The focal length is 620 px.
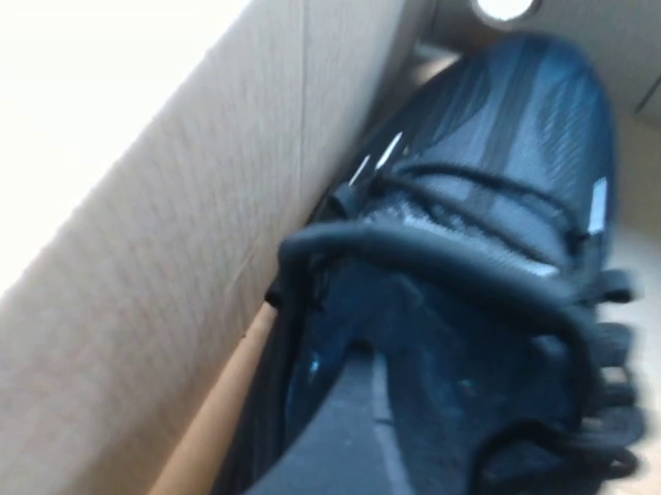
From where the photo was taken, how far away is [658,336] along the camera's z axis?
234 millimetres

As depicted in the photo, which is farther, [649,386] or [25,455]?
[649,386]

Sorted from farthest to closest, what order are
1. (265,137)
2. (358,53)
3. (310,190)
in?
(310,190) → (358,53) → (265,137)

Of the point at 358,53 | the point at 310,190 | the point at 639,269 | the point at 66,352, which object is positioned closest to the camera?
the point at 66,352

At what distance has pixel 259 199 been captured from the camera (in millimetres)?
168

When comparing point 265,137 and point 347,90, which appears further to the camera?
point 347,90

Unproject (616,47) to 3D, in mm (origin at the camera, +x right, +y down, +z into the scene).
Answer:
(113, -84, 247)

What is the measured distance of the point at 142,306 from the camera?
13.0 centimetres

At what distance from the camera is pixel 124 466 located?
6.56 inches

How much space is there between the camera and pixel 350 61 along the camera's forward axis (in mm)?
188

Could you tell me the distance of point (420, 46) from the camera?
0.274 m

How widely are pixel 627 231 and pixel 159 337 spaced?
0.641ft

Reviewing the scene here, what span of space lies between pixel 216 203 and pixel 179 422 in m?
0.088

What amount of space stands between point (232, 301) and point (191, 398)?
35 millimetres

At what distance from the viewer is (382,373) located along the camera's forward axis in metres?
0.101

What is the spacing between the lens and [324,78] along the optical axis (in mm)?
173

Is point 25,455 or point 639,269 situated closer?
point 25,455

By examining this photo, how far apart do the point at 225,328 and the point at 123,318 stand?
0.074 metres

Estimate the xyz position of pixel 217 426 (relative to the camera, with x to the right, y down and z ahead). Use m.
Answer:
(-0.037, 0.056, 0.211)

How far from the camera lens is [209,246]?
0.492ft

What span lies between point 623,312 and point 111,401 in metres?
0.187

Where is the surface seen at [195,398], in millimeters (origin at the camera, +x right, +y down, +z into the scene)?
(-42, 45, 204)

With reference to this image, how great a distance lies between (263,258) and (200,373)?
41 mm
